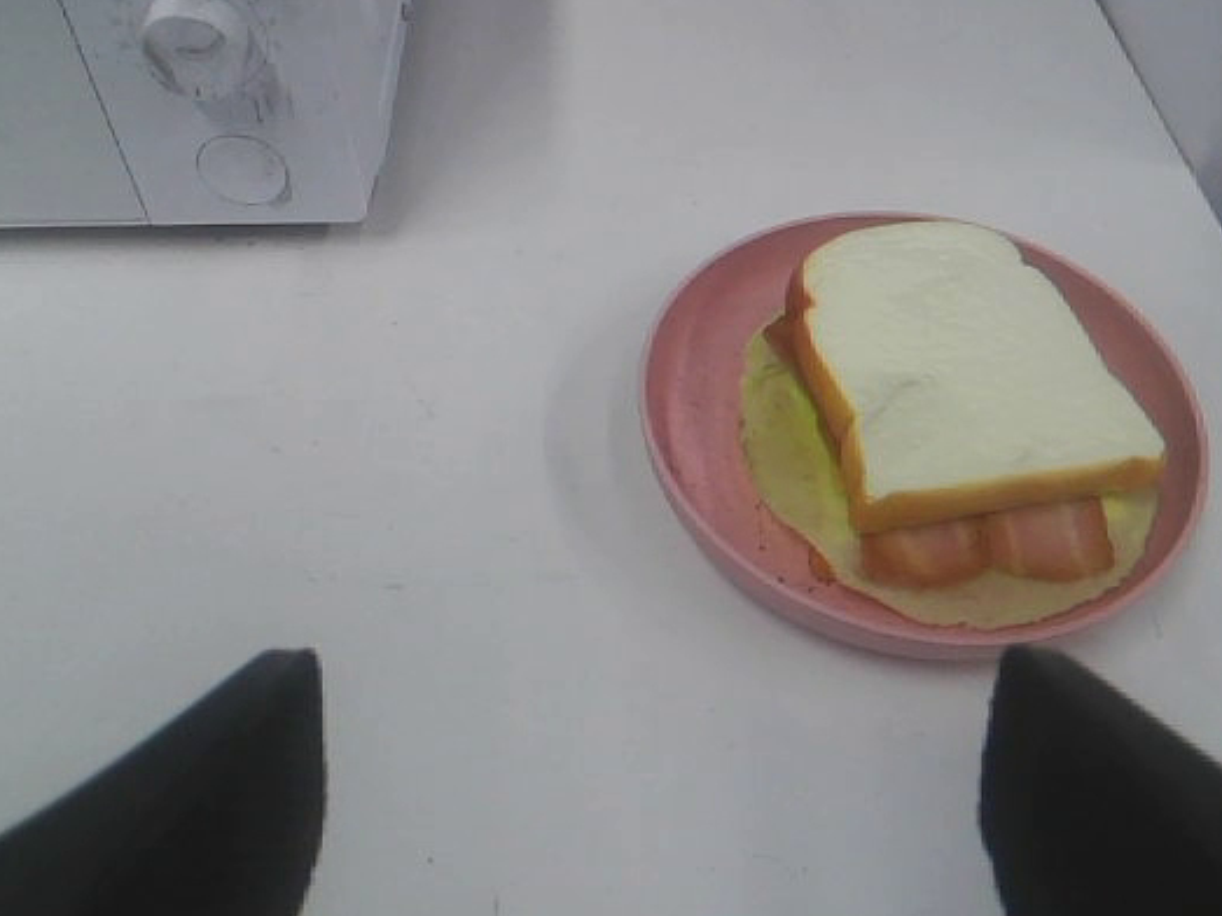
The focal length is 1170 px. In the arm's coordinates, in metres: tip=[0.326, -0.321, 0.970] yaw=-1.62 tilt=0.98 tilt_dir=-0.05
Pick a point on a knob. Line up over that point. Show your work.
Knob: at (199, 43)
Going straight down, the gripper lands: below the picture
Error right in the picture ≈ -0.157 m
Error up in the picture ≈ 0.315 m
Picture right, in the arm's axes = (cos(yaw), sin(yaw)) = (cos(-1.62), sin(-1.62)) = (-0.049, -0.999)
Picture up, in the arm's axes = (-sin(yaw), cos(yaw)) = (0.999, -0.049)
Move = error right × picture right + error up × picture up = -0.157 × (-0.049, -0.999) + 0.315 × (0.999, -0.049) = (0.322, 0.141) m
Goal = tip + move = (0.326, -0.321) + (0.322, 0.141) = (0.648, -0.180) m
Distance to move = √(0.322² + 0.141²) = 0.352 m
Lined up before moving (within 0.02 m)? 0.352 ≥ 0.02, so no
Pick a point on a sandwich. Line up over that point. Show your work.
Sandwich: at (942, 428)
Going straight down, the gripper lands: below the picture
Error right in the picture ≈ 0.104 m
Error up in the picture ≈ 0.185 m
Picture right, in the arm's axes = (cos(yaw), sin(yaw)) = (cos(-1.62), sin(-1.62)) = (-0.049, -0.999)
Picture up, in the arm's axes = (-sin(yaw), cos(yaw)) = (0.999, -0.049)
Move = error right × picture right + error up × picture up = 0.104 × (-0.049, -0.999) + 0.185 × (0.999, -0.049) = (0.180, -0.113) m
Goal = tip + move = (0.326, -0.321) + (0.180, -0.113) = (0.506, -0.434) m
Distance to move = √(0.180² + (-0.113)²) = 0.213 m
Lined up before moving (within 0.02 m)? 0.213 ≥ 0.02, so no
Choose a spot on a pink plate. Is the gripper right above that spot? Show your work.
Pink plate: at (697, 339)
Going straight down, the gripper lands: below the picture
Error right in the picture ≈ 0.025 m
Error up in the picture ≈ 0.259 m
Picture right, in the arm's axes = (cos(yaw), sin(yaw)) = (cos(-1.62), sin(-1.62)) = (-0.049, -0.999)
Picture up, in the arm's axes = (-sin(yaw), cos(yaw)) = (0.999, -0.049)
Move = error right × picture right + error up × picture up = 0.025 × (-0.049, -0.999) + 0.259 × (0.999, -0.049) = (0.258, -0.038) m
Goal = tip + move = (0.326, -0.321) + (0.258, -0.038) = (0.584, -0.359) m
Distance to move = √(0.258² + (-0.038)²) = 0.261 m
Lined up (within 0.02 m)? 0.261 ≥ 0.02, so no
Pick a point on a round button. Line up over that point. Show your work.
Round button: at (241, 169)
Going straight down, the gripper lands: below the picture
Error right in the picture ≈ -0.162 m
Error up in the picture ≈ 0.325 m
Picture right, in the arm's axes = (cos(yaw), sin(yaw)) = (cos(-1.62), sin(-1.62)) = (-0.049, -0.999)
Picture up, in the arm's axes = (-sin(yaw), cos(yaw)) = (0.999, -0.049)
Move = error right × picture right + error up × picture up = -0.162 × (-0.049, -0.999) + 0.325 × (0.999, -0.049) = (0.333, 0.146) m
Goal = tip + move = (0.326, -0.321) + (0.333, 0.146) = (0.659, -0.175) m
Distance to move = √(0.333² + 0.146²) = 0.364 m
Lined up before moving (within 0.02 m)? 0.364 ≥ 0.02, so no
